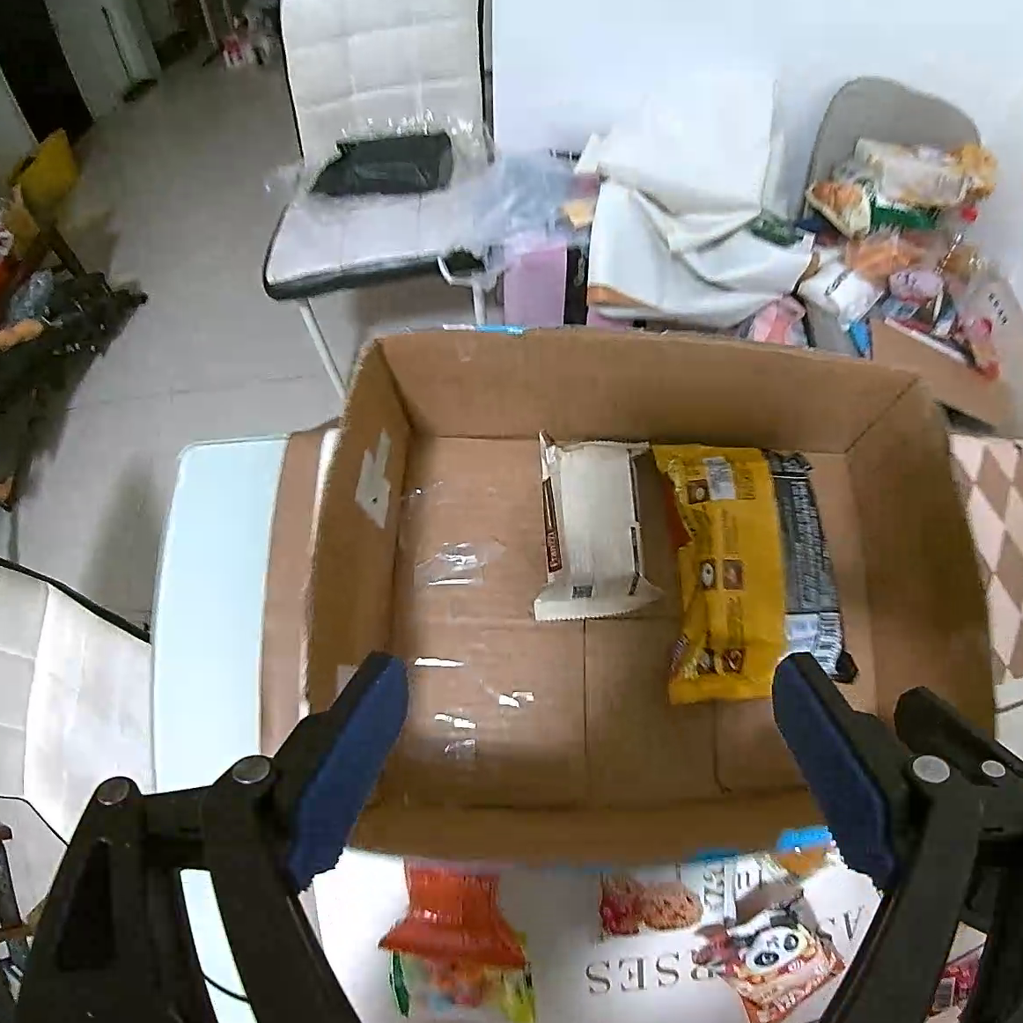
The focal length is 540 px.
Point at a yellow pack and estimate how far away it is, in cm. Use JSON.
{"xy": [732, 643], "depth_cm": 29.2}
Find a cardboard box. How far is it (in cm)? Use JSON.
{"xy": [541, 747], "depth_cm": 29.4}
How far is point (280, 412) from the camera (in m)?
1.119
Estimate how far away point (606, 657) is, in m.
0.316
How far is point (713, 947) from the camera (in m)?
0.258
